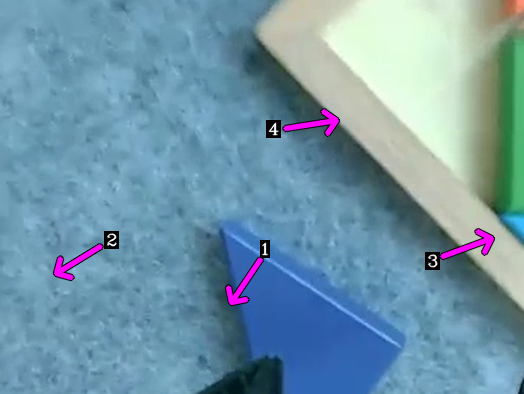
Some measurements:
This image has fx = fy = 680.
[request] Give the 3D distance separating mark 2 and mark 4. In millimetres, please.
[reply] About 70 mm apart.
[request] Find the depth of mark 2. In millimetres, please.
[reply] 153 mm from the camera.
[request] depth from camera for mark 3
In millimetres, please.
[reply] Around 135 mm.
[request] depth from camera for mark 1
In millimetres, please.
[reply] 150 mm, roughly.
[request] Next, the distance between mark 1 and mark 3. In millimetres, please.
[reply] It comes to 58 mm.
